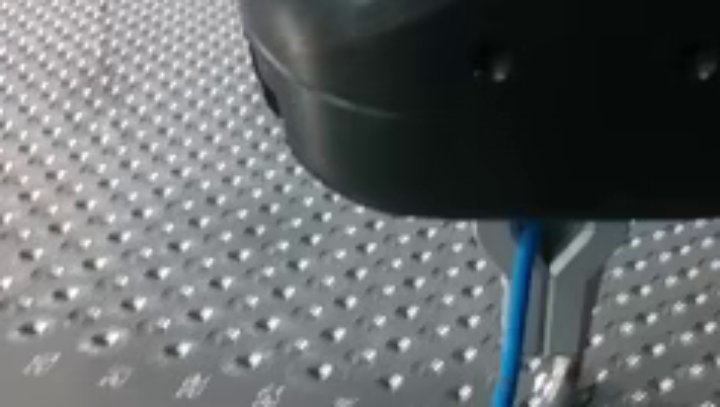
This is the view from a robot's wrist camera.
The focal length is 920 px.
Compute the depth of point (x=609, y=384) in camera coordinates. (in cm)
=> 26 centimeters
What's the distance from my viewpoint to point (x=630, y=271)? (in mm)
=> 332 millimeters
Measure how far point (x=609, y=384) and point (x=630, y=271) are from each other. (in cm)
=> 8 centimeters
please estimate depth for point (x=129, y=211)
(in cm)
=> 34 centimeters
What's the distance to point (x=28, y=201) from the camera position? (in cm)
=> 35 centimeters
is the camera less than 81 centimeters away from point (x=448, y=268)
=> Yes
